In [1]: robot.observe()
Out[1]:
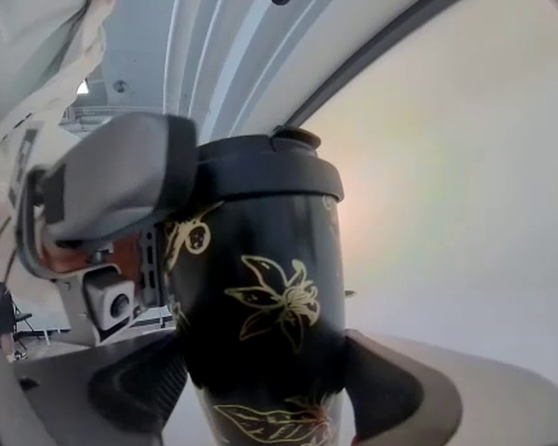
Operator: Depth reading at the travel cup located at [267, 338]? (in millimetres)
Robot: 65 millimeters.
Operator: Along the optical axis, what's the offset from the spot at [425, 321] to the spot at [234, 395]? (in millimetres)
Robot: -643 millimeters.
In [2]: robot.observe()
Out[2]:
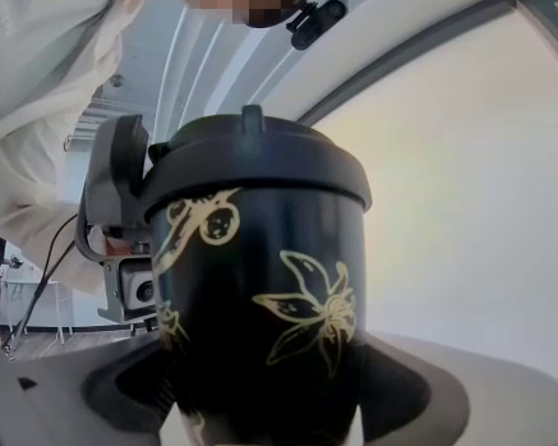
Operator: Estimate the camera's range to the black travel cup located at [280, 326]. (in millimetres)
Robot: 63 millimeters.
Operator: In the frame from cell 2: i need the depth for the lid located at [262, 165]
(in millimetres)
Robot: 68 millimeters.
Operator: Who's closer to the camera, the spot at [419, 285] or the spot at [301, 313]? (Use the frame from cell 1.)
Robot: The spot at [301, 313].
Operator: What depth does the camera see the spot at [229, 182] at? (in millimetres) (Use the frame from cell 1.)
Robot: 66 millimeters.
